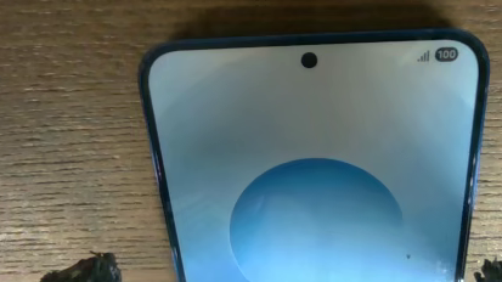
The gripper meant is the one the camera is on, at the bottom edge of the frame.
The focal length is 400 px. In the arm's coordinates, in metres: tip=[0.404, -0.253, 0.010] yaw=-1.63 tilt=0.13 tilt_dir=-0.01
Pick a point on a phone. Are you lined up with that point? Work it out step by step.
Phone: at (314, 128)
Spot straight below the gripper: (302, 259)
Gap right in the picture ≈ 0.003 m
Gap up in the picture ≈ 0.036 m
Picture right, in the arm's axes = (cos(yaw), sin(yaw)) = (cos(-1.63), sin(-1.63)) = (-0.059, -0.998)
Picture up, in the arm's axes = (-sin(yaw), cos(yaw)) = (0.998, -0.059)
Move = gap right * picture right + gap up * picture up = 0.003 * (-0.059, -0.998) + 0.036 * (0.998, -0.059) = (0.036, -0.005) m
Target = tip + move = (0.404, -0.253) + (0.036, -0.005) = (0.440, -0.258) m
Length of the move = sqrt(0.036^2 + (-0.005)^2) = 0.036 m
Lined up (within 0.02 m)? 0.036 >= 0.02, so no
